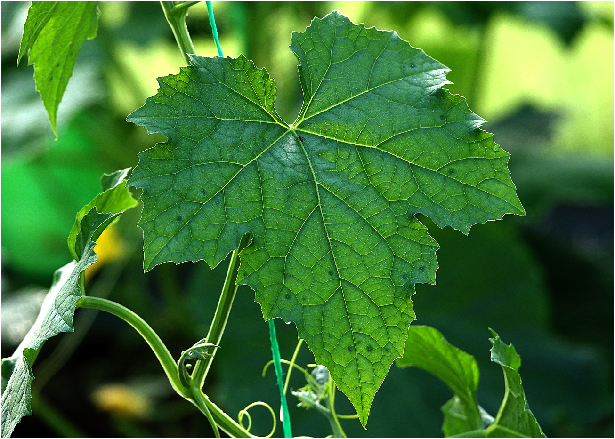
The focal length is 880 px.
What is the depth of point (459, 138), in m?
0.44
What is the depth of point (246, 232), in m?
0.43
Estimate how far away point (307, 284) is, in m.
0.43
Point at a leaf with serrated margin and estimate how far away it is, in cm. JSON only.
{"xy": [320, 186], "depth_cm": 44.4}
